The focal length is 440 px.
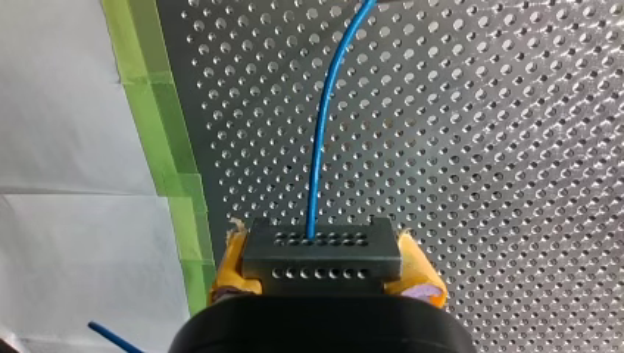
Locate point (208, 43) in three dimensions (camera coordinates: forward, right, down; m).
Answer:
(0.394, -0.094, -0.129)

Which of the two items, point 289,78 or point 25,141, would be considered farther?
point 25,141

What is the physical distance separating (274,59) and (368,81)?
86mm

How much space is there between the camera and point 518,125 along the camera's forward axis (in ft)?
1.308

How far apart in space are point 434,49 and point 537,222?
0.666 feet

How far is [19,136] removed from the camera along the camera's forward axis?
18.18 inches

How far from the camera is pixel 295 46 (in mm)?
388

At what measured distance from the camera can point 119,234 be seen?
507 millimetres

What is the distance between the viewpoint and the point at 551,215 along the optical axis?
0.435 m

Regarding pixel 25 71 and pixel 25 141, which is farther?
pixel 25 141

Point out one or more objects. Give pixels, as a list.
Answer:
- black connector (321, 250)

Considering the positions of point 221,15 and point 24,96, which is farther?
point 24,96

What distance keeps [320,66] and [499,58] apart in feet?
0.499

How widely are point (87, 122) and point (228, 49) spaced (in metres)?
0.167

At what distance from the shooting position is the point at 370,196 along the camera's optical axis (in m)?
0.446

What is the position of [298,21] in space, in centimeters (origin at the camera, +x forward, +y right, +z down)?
(37.8, -1.4, -14.3)

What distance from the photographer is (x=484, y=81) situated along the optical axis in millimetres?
385

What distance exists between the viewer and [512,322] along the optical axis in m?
0.498
